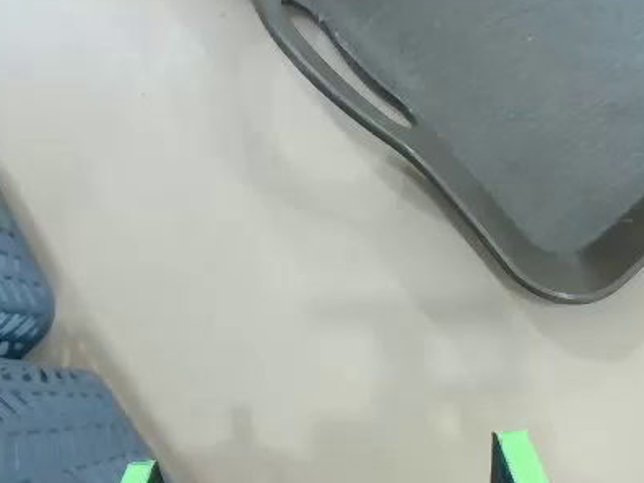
| the surface at (93, 261)–the surface at (101, 369) distance | 5 centimeters. |
| the surface at (93, 261) z-depth | 27 centimeters. |
| the surface at (101, 369) range from camera | 26 centimeters. |
| depth reading for the surface at (448, 121) | 25 centimeters. |
| camera range to the surface at (116, 339) | 26 centimeters. |
| camera-to-surface at (355, 373) distance | 24 centimeters. |
| the surface at (33, 41) camera range | 30 centimeters. |
